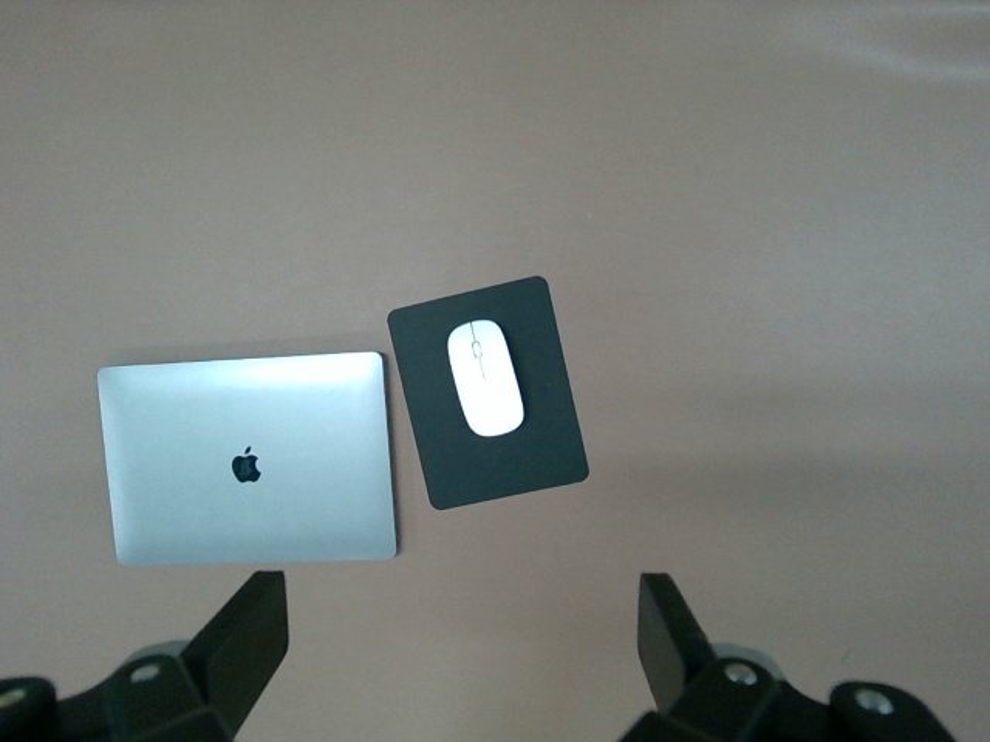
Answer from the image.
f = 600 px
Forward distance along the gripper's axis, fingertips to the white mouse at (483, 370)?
approx. 42.2 cm
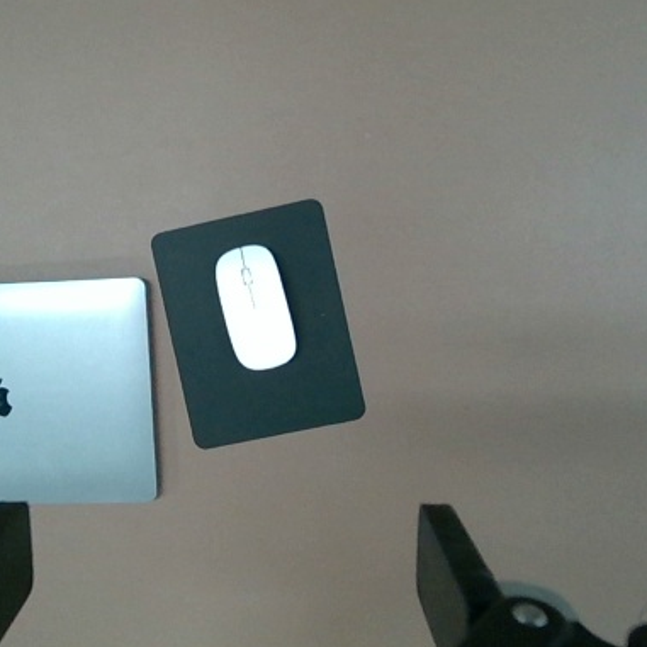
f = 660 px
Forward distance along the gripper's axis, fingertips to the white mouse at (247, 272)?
approx. 44.1 cm
